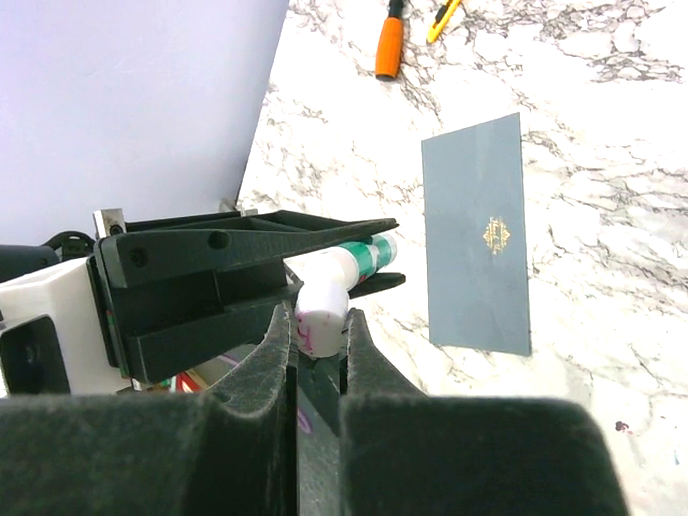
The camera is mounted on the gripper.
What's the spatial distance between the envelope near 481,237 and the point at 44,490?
Approximately 41.2 cm.
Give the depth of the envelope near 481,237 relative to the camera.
Approximately 41.0 cm.
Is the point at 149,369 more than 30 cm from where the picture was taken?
No.
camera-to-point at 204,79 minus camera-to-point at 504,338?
Approximately 28.4 cm.
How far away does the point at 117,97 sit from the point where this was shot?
Approximately 62.2 cm.
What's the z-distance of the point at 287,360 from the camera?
Approximately 9.6 cm.
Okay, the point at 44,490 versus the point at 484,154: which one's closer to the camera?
The point at 44,490.
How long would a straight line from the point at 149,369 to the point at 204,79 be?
Approximately 63.0 cm.
